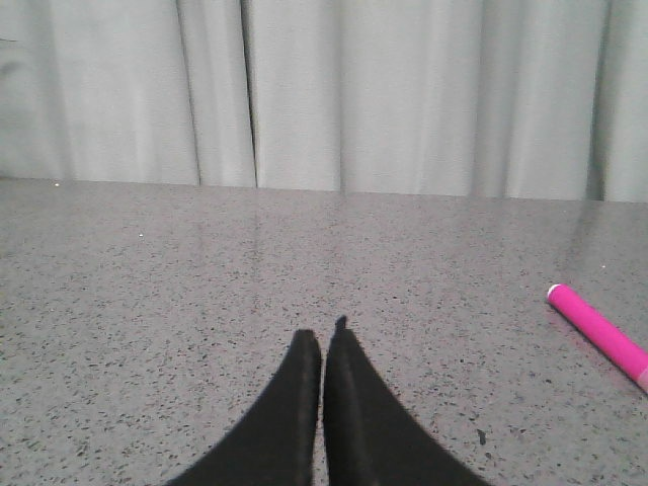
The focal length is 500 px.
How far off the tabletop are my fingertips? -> approx. 101 mm
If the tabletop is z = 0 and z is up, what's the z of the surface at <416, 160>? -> approx. 41 mm
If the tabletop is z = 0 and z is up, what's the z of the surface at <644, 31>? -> approx. 186 mm
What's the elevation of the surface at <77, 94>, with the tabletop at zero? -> approx. 106 mm
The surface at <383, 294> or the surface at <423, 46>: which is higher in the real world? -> the surface at <423, 46>
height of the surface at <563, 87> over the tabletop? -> approx. 128 mm
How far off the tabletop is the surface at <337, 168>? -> approx. 28 mm
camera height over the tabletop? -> approx. 172 mm
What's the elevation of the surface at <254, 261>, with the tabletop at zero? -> approx. 0 mm
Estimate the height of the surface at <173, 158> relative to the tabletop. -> approx. 33 mm
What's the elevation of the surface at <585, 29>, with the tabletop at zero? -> approx. 187 mm
